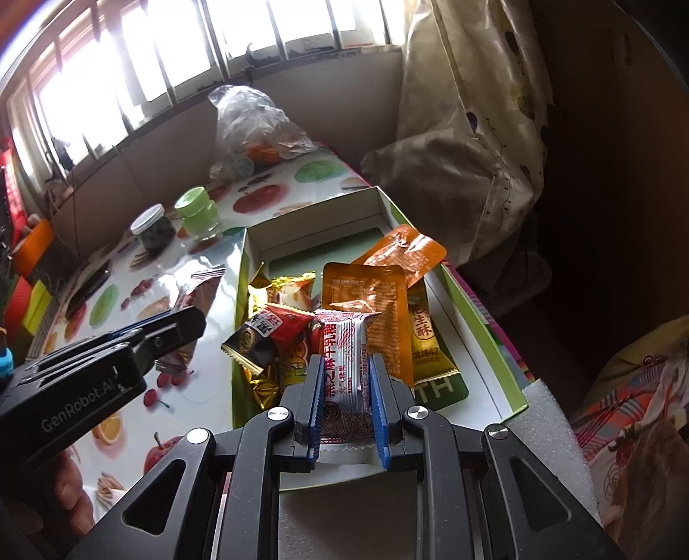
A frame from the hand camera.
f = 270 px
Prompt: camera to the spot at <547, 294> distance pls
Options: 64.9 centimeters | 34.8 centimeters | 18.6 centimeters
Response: 64.9 centimeters

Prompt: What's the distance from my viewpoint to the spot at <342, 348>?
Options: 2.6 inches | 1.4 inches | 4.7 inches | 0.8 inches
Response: 4.7 inches

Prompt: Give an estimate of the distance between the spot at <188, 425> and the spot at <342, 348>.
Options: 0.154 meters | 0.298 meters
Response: 0.154 meters

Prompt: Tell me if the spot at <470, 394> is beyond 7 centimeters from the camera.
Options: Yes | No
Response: Yes

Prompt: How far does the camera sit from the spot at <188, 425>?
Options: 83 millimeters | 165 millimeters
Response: 165 millimeters

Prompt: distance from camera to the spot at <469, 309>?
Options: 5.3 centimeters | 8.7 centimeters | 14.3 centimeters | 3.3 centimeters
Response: 14.3 centimeters

